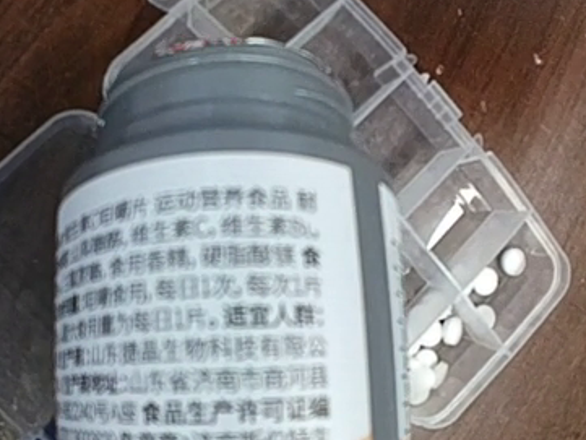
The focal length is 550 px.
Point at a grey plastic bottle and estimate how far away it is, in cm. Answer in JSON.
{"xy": [234, 432], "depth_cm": 5.3}
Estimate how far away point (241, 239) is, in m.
0.057
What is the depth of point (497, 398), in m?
0.156
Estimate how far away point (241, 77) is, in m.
0.068
